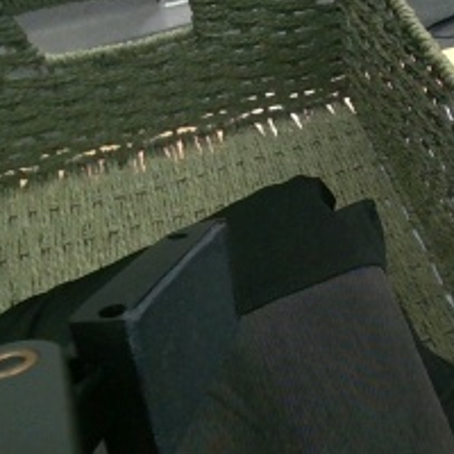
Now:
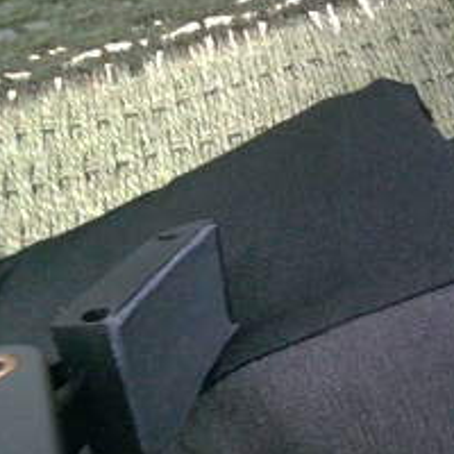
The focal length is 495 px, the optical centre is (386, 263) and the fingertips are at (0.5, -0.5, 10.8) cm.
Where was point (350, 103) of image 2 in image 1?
[279, 190]
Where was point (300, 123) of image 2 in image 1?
[247, 201]
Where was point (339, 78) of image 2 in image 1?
[277, 170]
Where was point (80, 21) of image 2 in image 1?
[85, 131]
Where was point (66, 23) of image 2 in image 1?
[74, 133]
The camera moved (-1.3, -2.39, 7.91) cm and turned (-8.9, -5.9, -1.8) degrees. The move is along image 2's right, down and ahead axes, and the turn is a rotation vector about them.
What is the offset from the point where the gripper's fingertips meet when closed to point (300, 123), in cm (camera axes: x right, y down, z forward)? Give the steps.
In image 1: (247, 201)
Lens distortion: small
With the camera's turn undone = (247, 201) rotated by (8.9, 5.9, 1.8) degrees = (300, 119)
Shift in y = 119 − 123 = -4 px, too small to triangulate
Depth by eye ≈ 14.1 cm
Right of the camera = (x − centre x) × depth / focal length = (300 − 386) × 14.1 / 495 = -2.4 cm
Down from the camera = (y − centre y) × depth / focal length = (123 − 263) × 14.1 / 495 = -4.0 cm
Offset = (right, down, depth) − fingertips = (-2.4, -4.0, 14.1) − (0.5, -0.5, 10.8) = (-2.9, -3.5, 3.3) cm
Would closing now pinch that exact spot? no
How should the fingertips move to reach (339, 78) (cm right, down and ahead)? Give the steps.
In image 1: (277, 170)
Lens distortion: small, but the shift is too small to rely on once the turn is undone
Depth by eye ≈ 22.1 cm
Right of the camera = (x − centre x) × depth / focal length = (339 − 386) × 22.1 / 495 = -2.1 cm
Down from the camera = (y − centre y) × depth / focal length = (78 − 263) × 22.1 / 495 = -8.3 cm
Offset = (right, down, depth) − fingertips = (-2.1, -8.3, 22.1) − (0.5, -0.5, 10.8) = (-2.6, -7.8, 11.3) cm
Would closing now pinch that exact spot? no
